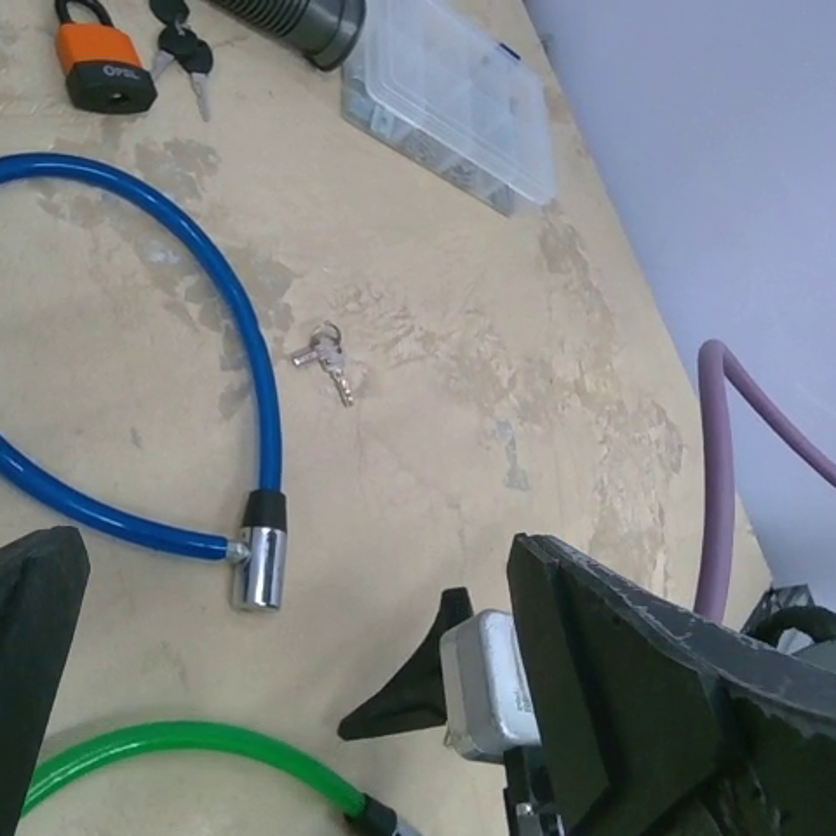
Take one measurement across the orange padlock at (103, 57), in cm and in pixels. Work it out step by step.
Physical size ≈ 4.3 cm
Endpoints: (58, 57), (140, 57)
Size in the image = 140 - 58 = 82 px
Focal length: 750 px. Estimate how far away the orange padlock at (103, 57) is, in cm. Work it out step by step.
Distance from the camera = focal length × physical size / size in the image = 750 × 4.3 / 82 = 39.3 cm
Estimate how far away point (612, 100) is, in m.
0.830
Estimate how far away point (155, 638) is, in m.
0.353
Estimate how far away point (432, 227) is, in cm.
58.3
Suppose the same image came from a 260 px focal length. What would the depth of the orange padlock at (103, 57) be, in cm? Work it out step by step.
Distance from the camera = focal length × physical size / size in the image = 260 × 4.3 / 82 = 13.6 cm
